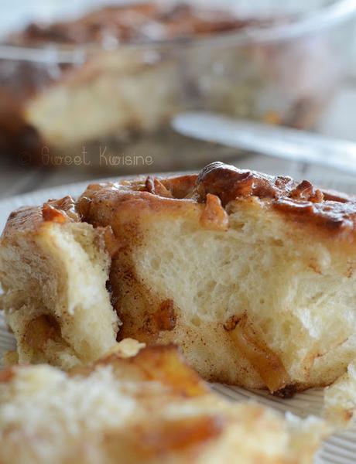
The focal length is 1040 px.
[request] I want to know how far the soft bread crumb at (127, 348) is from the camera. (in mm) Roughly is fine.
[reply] 273 millimeters
